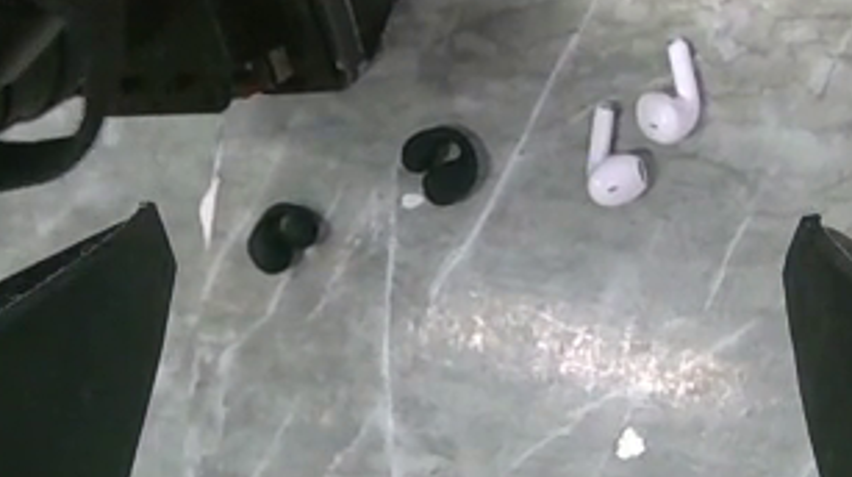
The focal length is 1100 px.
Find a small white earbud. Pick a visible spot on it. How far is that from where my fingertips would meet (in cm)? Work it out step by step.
Where the fingertips would meet: pixel (472, 246), depth ≈ 14.9 cm
Small white earbud: pixel (667, 115), depth ≈ 32.3 cm
Ahead = object depth − fingertip depth = 32.3 − 14.9 = 17.4 cm
Right of the fingertips ≈ 5.1 cm
Down from the fingertips ≈ -1.7 cm
Straight-line distance = √(ahead² + right² + down²) = √(17.4² + 5.1² + (-1.7)²) = 18.2 cm
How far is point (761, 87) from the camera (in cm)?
32.3
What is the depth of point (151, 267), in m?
0.143
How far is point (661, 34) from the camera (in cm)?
33.7
